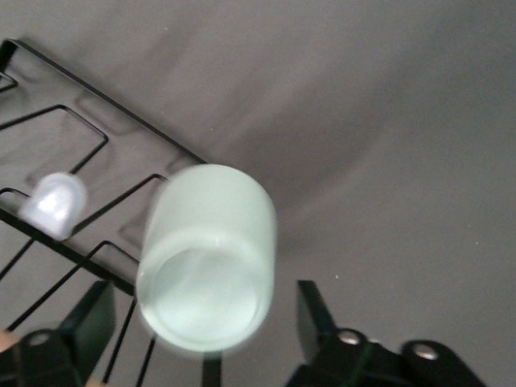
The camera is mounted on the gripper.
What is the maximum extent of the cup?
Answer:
0.092 meters.
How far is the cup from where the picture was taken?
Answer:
0.150 meters.
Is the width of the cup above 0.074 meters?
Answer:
No.
